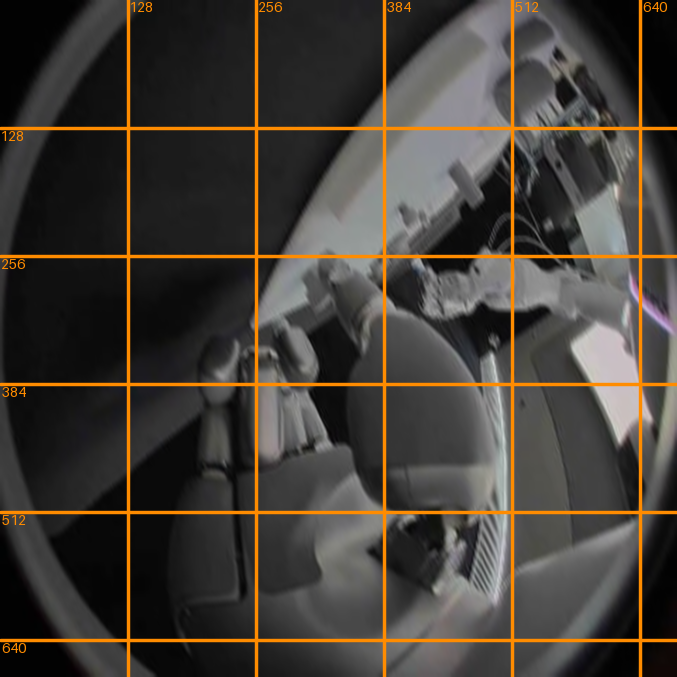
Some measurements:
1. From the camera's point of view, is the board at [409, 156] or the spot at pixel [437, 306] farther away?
The spot at pixel [437, 306].
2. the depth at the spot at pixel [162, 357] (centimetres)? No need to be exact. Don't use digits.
Nine centimetres.
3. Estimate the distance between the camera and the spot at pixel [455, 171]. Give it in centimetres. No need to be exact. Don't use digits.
Thirteen centimetres.
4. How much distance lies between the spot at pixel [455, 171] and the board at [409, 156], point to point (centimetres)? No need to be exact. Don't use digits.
Ten centimetres.
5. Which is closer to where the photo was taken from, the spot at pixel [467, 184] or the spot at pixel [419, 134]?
The spot at pixel [419, 134].
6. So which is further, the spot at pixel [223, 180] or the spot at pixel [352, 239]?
The spot at pixel [352, 239].
